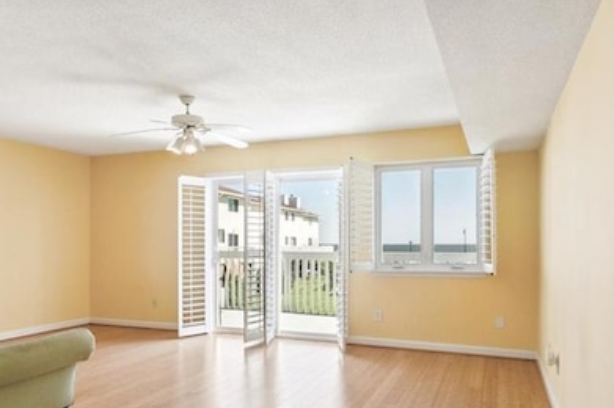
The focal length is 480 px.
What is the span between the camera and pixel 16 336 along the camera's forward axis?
567cm

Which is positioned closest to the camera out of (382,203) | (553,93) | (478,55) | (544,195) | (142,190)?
(478,55)

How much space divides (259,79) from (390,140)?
2148 millimetres

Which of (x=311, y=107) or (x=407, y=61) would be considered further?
(x=311, y=107)

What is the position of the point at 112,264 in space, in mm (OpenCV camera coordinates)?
(-2734, 860, 6651)

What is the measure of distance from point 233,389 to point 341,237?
2232mm

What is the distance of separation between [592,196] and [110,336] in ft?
18.0

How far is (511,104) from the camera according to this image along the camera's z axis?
3314mm

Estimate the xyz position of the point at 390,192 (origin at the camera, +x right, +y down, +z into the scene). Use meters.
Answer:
(0.94, -0.12, 5.48)

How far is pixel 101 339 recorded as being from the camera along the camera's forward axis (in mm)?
5612

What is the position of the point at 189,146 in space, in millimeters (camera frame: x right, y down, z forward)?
(-1020, -483, 4203)

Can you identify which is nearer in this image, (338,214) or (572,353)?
(572,353)

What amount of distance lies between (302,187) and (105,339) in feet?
9.93

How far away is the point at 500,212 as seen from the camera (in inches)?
195

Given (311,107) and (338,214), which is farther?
(338,214)

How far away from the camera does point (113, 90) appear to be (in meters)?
3.98

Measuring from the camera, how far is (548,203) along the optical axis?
3.83 metres

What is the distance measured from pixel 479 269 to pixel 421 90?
2025mm

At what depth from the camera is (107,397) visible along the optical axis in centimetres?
347

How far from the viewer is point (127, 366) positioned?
4.41 metres

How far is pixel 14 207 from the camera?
19.2ft

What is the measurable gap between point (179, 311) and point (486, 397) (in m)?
3.72

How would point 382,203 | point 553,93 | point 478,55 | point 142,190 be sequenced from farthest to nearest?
point 142,190 → point 382,203 → point 553,93 → point 478,55
